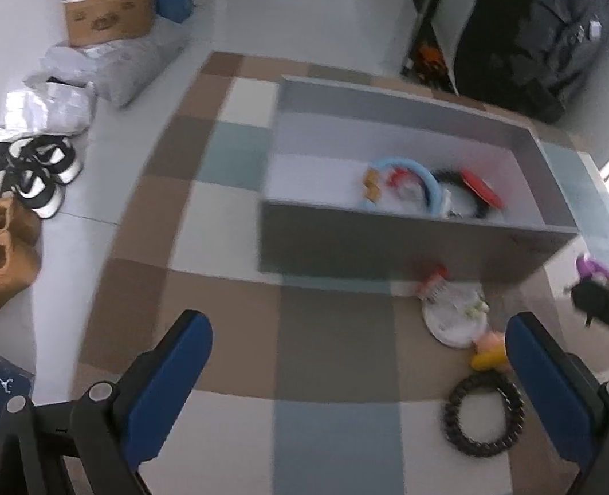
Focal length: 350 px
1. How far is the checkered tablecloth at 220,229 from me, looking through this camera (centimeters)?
Depth: 20.4 centimeters.
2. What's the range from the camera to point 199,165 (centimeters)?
About 22.6 centimeters from the camera.
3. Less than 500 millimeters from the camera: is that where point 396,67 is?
Nope
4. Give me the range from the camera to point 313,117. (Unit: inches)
Somewhere near 8.4 inches.
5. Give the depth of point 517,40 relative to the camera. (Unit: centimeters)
The depth is 38.9 centimeters.
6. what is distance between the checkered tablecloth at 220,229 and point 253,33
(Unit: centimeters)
About 118.5 centimeters apart.
